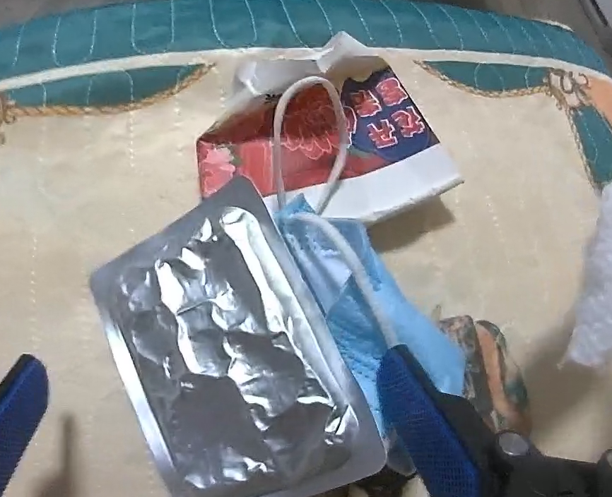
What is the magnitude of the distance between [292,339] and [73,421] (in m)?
0.078

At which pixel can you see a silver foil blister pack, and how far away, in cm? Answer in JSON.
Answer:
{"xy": [235, 371], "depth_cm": 11.1}

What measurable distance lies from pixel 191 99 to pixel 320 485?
0.148 meters

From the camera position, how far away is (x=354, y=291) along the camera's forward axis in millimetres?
117

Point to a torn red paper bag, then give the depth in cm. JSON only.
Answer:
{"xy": [320, 138], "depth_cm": 15.2}

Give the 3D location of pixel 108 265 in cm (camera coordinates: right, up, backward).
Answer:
(-6.6, -0.6, -13.7)

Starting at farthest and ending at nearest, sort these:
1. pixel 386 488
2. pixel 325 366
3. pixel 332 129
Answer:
pixel 332 129 > pixel 386 488 > pixel 325 366

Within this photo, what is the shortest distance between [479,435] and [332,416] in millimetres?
40

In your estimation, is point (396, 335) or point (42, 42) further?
point (42, 42)

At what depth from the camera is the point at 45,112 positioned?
151mm

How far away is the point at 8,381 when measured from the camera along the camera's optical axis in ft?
0.274

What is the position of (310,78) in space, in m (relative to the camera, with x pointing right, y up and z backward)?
(0.003, 0.057, -0.141)

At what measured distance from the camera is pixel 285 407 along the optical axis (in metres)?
0.108

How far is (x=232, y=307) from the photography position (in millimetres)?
114

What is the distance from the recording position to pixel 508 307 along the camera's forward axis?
0.166 meters

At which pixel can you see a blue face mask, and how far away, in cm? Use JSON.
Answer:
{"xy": [362, 307], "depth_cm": 11.6}

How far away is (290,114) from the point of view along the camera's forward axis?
15.0 centimetres

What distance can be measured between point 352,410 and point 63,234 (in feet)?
0.378

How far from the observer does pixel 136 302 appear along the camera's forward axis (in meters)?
0.126

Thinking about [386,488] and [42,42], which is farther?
[42,42]
